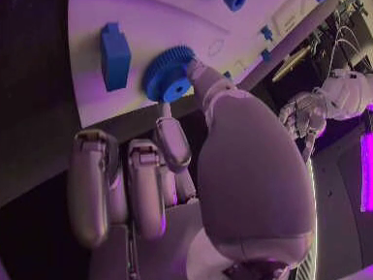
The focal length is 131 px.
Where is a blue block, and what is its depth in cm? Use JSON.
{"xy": [116, 55], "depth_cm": 5.2}
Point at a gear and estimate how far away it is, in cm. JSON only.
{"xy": [168, 75], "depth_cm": 11.3}
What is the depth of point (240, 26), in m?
0.134
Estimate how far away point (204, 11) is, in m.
0.083
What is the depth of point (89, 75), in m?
0.070
